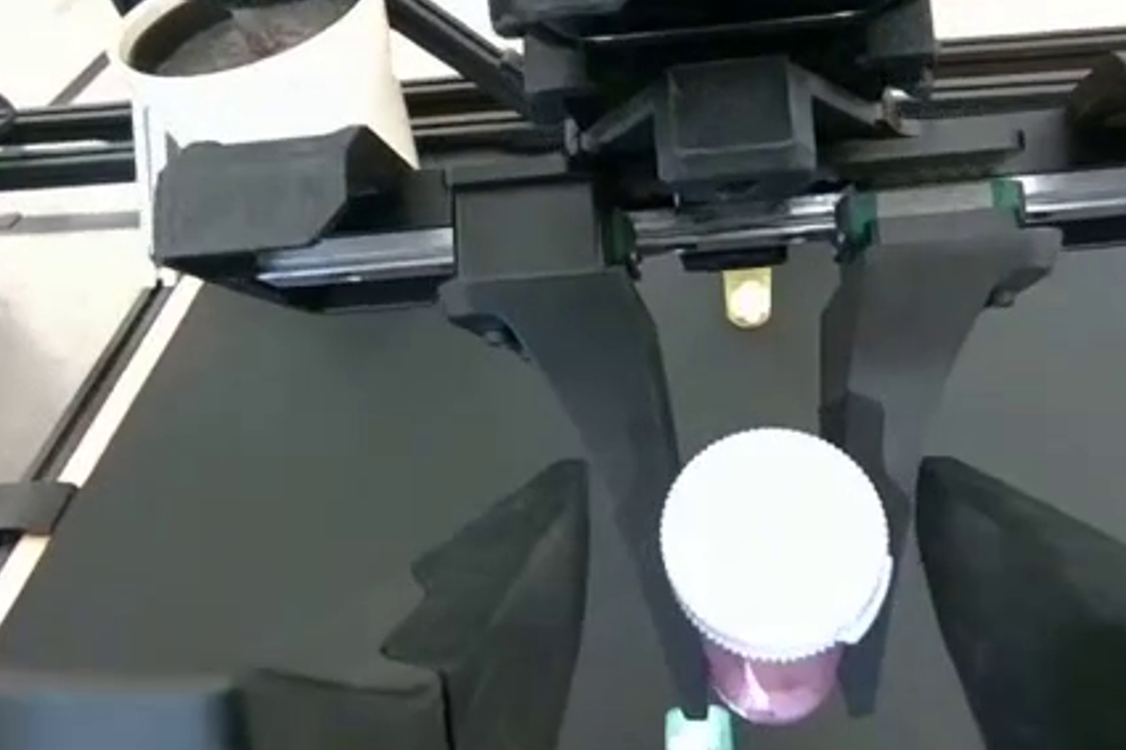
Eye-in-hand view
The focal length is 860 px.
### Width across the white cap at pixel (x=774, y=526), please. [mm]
27 mm

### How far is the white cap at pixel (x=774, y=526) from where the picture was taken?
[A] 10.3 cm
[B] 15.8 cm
A

